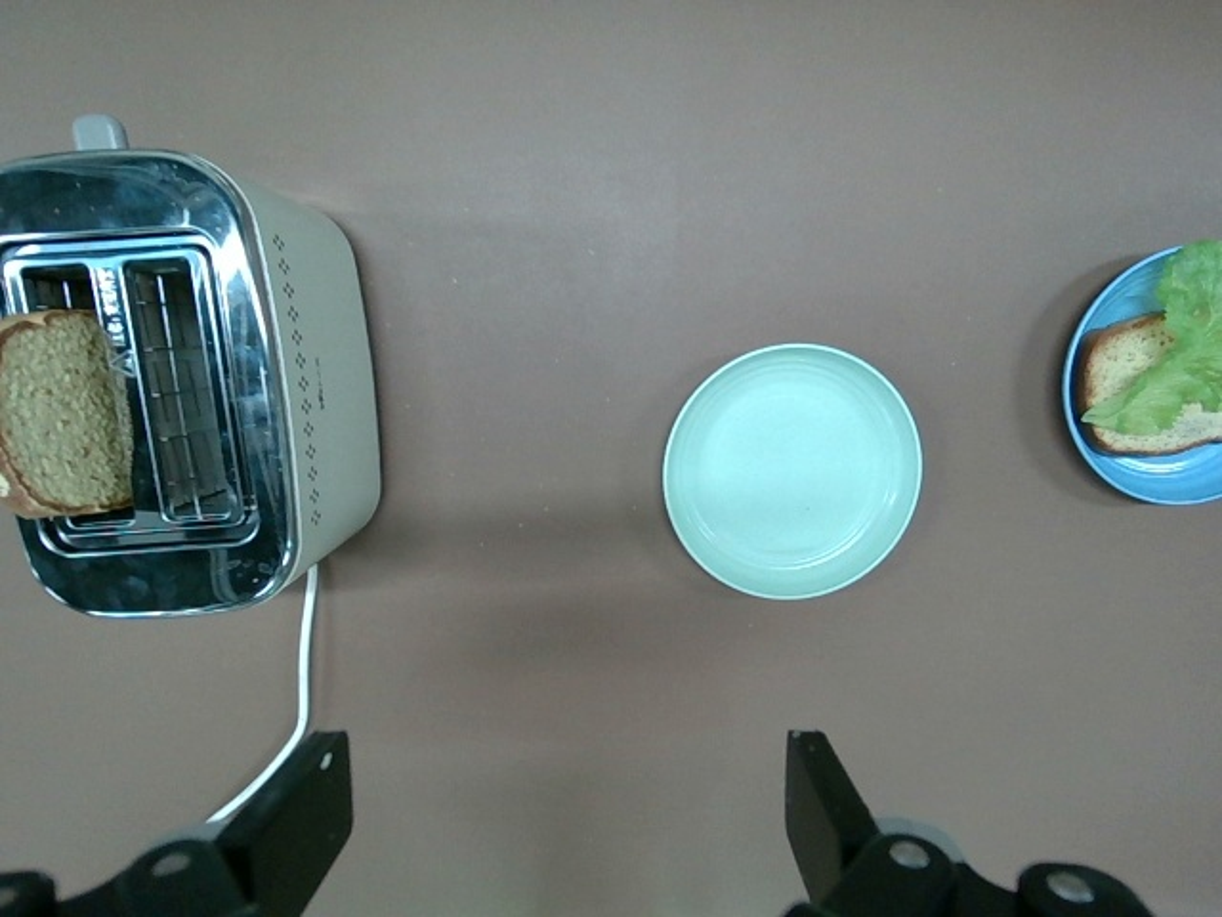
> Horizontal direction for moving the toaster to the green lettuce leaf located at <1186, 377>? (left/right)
right
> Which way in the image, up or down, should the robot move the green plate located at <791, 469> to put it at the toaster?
up
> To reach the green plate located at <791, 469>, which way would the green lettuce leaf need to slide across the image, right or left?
left
